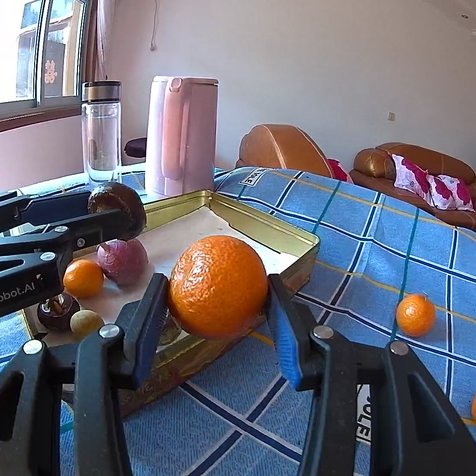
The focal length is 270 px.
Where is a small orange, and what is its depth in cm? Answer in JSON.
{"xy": [219, 284], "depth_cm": 9.6}
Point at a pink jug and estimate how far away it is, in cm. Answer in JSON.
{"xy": [180, 145], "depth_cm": 39.4}
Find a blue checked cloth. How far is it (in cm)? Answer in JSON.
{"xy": [236, 418], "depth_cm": 13.7}
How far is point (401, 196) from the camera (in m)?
1.771
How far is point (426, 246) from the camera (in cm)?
30.0
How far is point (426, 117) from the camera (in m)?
2.187
